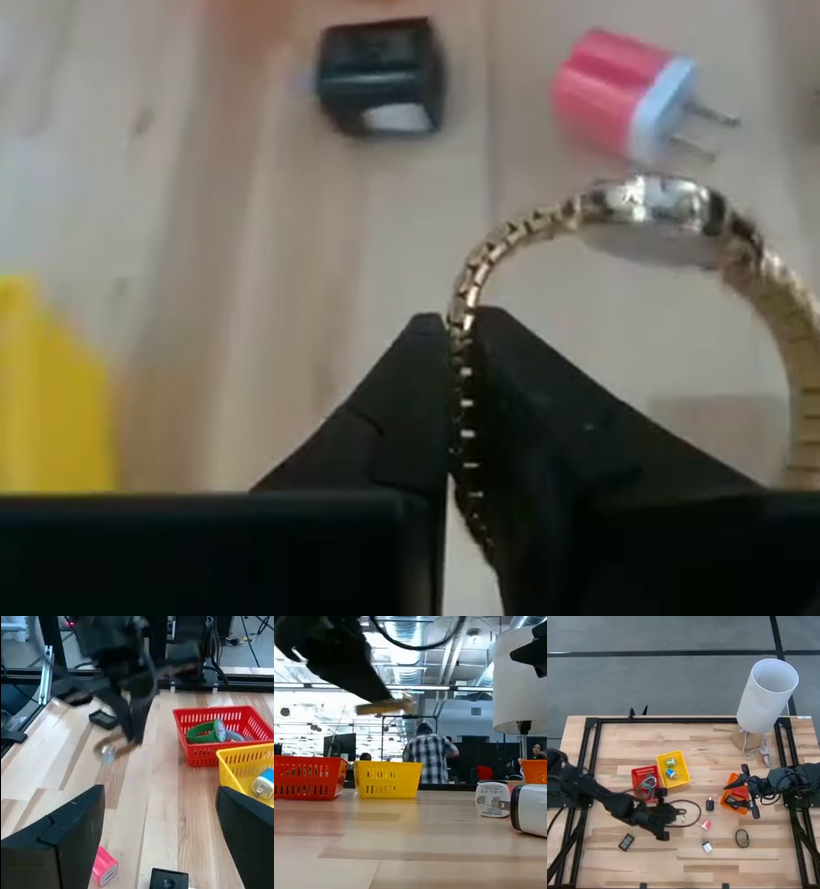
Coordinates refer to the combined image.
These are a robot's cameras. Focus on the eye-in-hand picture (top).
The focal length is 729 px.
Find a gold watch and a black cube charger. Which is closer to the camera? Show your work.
Gold watch: at (657, 213), depth ≈ 10.3 cm
Black cube charger: at (381, 74), depth ≈ 23.7 cm
Comparison: 10.3 < 23.7
Answer: gold watch
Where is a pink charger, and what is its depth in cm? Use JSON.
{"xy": [628, 95], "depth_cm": 21.0}
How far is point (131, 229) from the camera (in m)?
0.281
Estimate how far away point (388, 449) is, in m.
0.065
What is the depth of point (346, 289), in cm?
24.2
